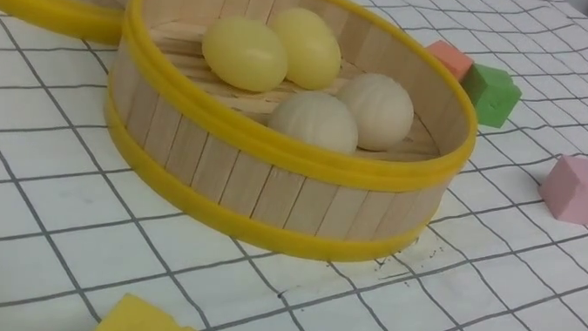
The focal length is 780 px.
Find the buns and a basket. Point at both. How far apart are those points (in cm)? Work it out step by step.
Buns: pixel (245, 54), depth ≈ 45.7 cm
Basket: pixel (262, 185), depth ≈ 40.1 cm
Difference in the image plane ≈ 8.2 cm
Depth difference = 45.7 − 40.1 = 5.6 cm
Total distance = √(difference in the image plane² + depth difference²) = √(8.2² + 5.6²) = 9.9 cm
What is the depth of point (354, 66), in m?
0.560
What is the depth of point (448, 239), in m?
0.492
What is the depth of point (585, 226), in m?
0.563
